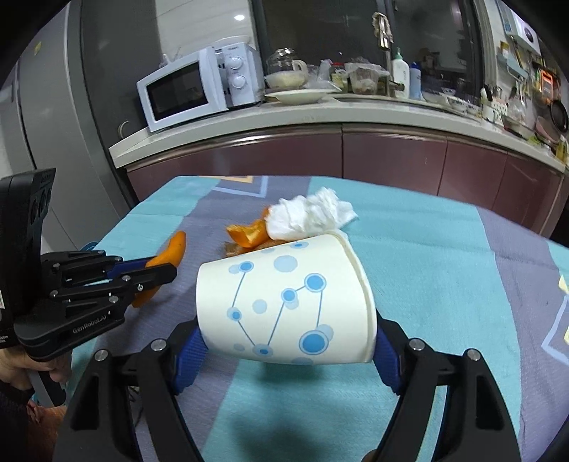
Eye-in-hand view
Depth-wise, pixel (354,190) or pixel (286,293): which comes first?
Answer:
pixel (286,293)
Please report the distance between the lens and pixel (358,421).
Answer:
0.104 meters
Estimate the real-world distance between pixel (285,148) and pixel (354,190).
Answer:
0.329 meters
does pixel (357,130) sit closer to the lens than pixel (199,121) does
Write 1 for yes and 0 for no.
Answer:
1
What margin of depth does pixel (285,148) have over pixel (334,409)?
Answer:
0.428 meters
